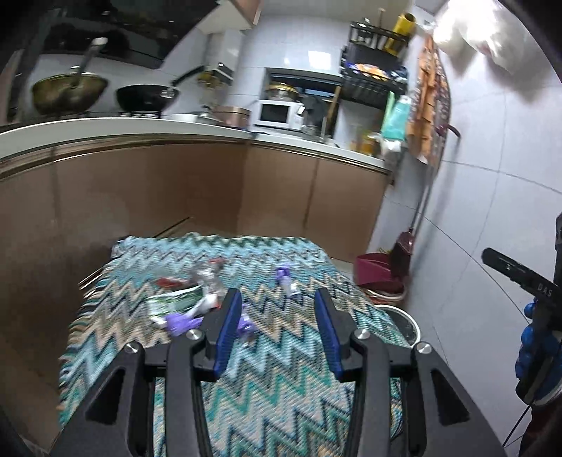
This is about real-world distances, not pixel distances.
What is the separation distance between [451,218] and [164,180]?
1077 mm

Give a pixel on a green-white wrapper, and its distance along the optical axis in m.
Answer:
(176, 302), 0.347 m

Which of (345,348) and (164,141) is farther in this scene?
(164,141)

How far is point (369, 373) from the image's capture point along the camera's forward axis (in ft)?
0.180

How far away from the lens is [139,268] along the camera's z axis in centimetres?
41.7

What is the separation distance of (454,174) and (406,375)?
96.0cm

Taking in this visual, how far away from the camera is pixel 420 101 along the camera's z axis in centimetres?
73.2

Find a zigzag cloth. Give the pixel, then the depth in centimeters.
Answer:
(281, 352), 31.1 centimeters

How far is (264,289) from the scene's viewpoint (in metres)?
0.453

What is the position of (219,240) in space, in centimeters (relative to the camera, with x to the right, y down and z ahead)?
(-16.6, 1.2, 59.9)

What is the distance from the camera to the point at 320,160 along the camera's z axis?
4.017 ft

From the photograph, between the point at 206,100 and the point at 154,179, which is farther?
the point at 206,100

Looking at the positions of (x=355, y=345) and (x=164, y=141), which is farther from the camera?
(x=164, y=141)

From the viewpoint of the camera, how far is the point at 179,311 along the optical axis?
0.328m

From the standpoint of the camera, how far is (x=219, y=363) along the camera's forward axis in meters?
0.066

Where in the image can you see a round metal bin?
[400, 323]

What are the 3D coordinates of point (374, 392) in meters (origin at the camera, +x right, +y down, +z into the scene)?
(0.029, 0.047, 0.047)

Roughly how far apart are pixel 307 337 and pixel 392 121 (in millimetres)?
1102

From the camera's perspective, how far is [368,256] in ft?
3.434

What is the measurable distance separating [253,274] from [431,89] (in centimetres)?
119.3
